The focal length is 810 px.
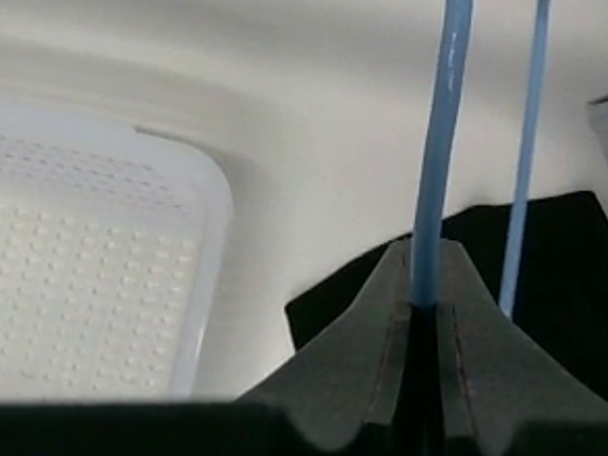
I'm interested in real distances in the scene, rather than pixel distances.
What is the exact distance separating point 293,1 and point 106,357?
255 millimetres

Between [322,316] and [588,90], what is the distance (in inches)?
8.66

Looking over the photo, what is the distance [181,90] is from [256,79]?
0.163 ft

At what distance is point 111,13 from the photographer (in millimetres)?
559

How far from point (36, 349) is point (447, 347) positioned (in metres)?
0.479

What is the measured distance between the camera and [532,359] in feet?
0.296

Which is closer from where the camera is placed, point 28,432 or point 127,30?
point 28,432

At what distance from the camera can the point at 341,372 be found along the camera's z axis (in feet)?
0.292

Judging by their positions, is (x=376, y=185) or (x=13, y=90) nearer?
(x=376, y=185)

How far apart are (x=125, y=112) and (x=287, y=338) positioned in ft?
0.599

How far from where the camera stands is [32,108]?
44.5cm

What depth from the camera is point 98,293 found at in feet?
1.749

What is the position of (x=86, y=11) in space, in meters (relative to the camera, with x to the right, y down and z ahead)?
(-0.144, -0.147, 0.562)

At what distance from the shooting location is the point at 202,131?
0.538m

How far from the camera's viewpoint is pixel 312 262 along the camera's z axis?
51.4 centimetres

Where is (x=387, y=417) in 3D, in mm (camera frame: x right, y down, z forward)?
(8, 17, 75)

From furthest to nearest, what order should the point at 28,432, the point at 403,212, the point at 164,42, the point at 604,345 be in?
the point at 164,42, the point at 403,212, the point at 604,345, the point at 28,432

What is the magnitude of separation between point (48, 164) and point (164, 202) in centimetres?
6.7

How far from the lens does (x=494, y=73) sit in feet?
1.655

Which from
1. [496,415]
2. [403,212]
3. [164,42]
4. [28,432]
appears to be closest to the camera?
[28,432]

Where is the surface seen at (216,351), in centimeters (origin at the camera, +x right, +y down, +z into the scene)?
(-5.1, 7.5, 51.9)

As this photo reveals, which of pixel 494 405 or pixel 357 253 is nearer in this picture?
pixel 494 405

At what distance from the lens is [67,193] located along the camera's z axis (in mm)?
527
